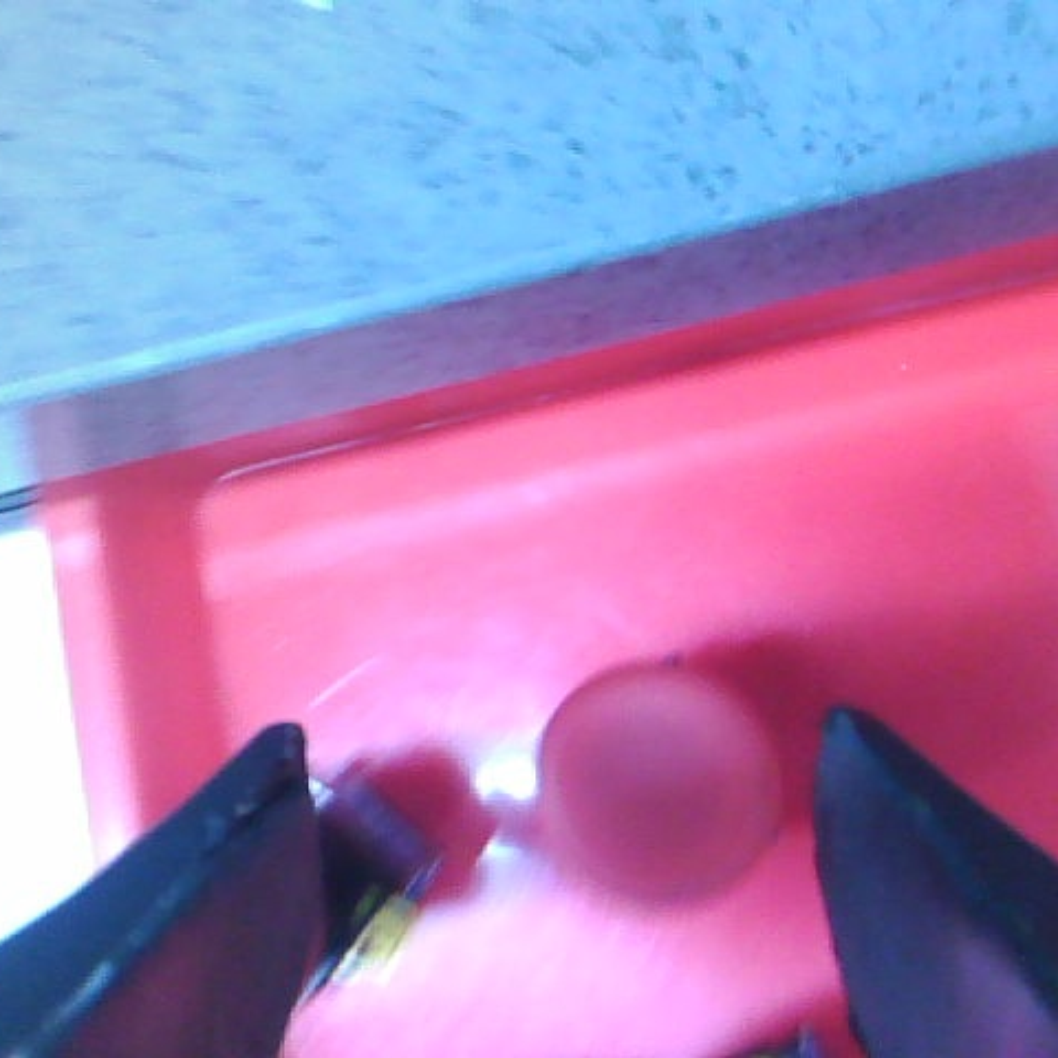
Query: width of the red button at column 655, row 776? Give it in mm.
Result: 37
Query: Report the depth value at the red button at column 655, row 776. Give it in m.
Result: 0.162
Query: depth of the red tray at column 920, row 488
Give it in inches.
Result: 9.3
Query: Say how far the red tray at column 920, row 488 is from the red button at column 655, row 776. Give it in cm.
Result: 10.8
